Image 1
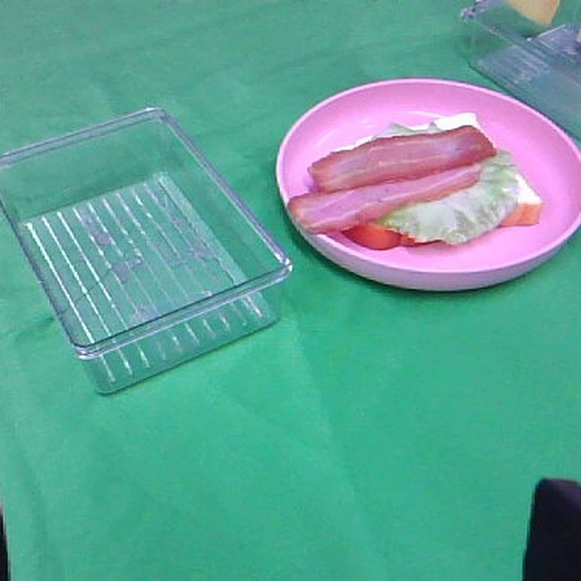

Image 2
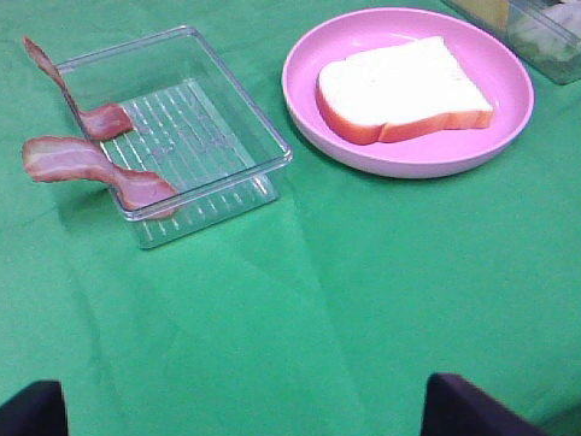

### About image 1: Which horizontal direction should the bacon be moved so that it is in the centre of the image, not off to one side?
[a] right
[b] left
[b] left

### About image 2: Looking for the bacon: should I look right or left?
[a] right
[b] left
[b] left

